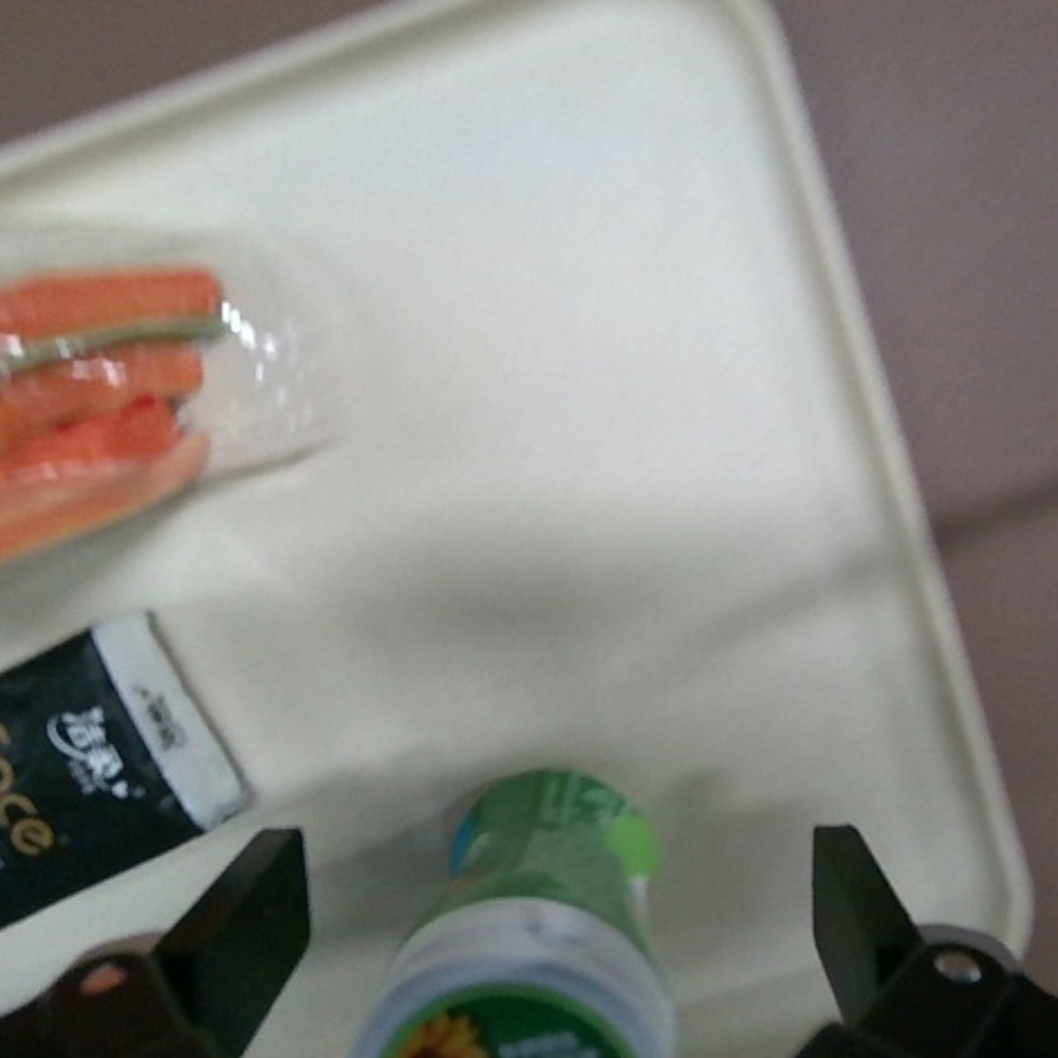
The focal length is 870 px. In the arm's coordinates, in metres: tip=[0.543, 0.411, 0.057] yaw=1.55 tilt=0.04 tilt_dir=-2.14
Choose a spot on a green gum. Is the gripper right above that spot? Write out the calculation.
Green gum: at (536, 956)
Where the gripper would land: (567, 836)
Gap right in the image ≈ -0.002 m
Gap up in the image ≈ -0.004 m
Image right, in the arm's axes = (cos(yaw), sin(yaw)) = (cos(1.55), sin(1.55)) = (0.021, 1.000)
Image up, in the arm's axes = (-sin(yaw), cos(yaw)) = (-1.000, 0.021)
Move = gap right × image right + gap up × image up = -0.002 × (0.021, 1.000) + (-0.004) × (-1.000, 0.021) = (0.004, -0.002) m
New position = tip + move = (0.543, 0.411) + (0.004, -0.002) = (0.547, 0.409) m
Length of the move = √(0.004² + (-0.002)²) = 0.004 m
Lined up (within 0.02 m)? 0.004 < 0.02, so yes
